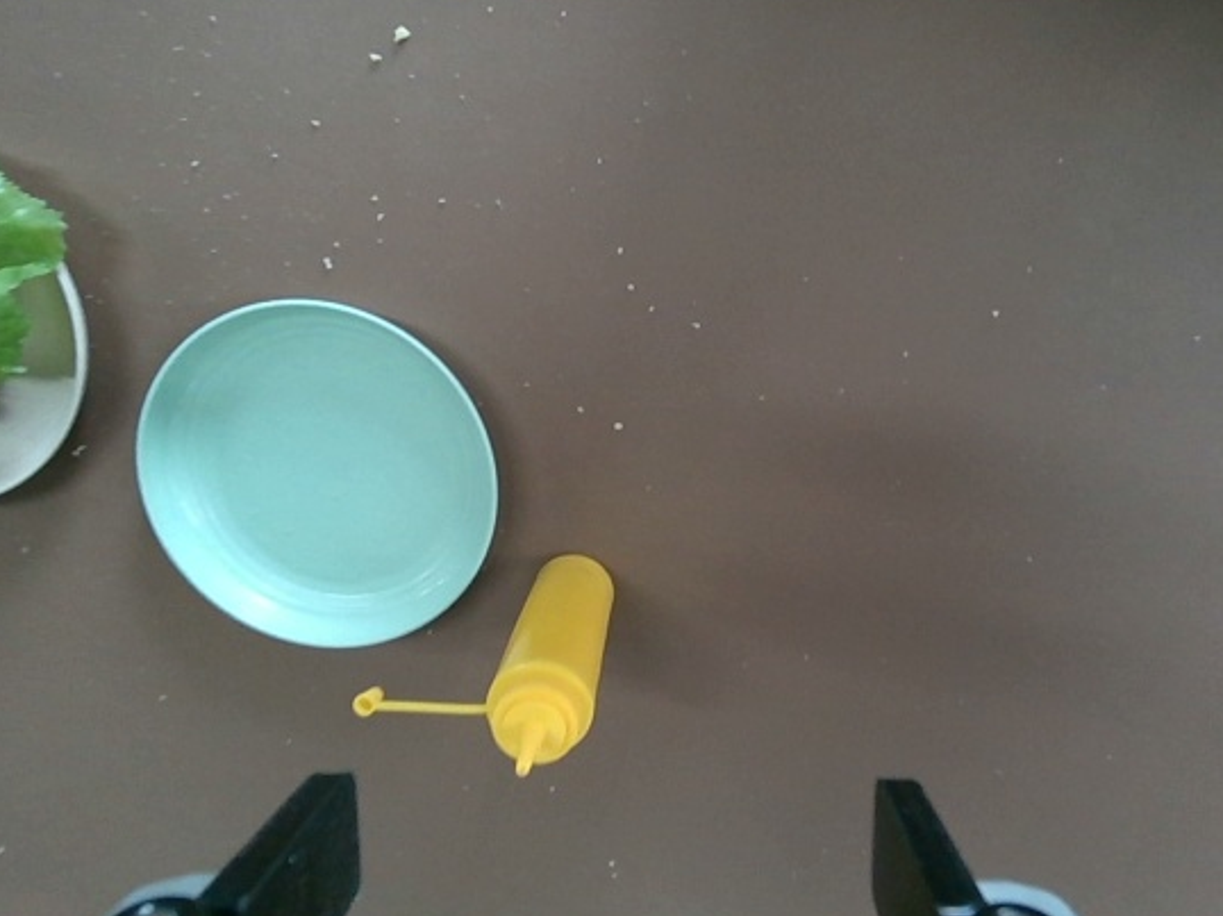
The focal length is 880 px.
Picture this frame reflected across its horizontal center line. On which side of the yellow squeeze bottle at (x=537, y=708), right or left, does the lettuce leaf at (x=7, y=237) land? left
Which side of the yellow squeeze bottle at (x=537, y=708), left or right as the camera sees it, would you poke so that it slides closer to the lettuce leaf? right
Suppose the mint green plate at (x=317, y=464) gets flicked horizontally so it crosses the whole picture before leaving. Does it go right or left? right
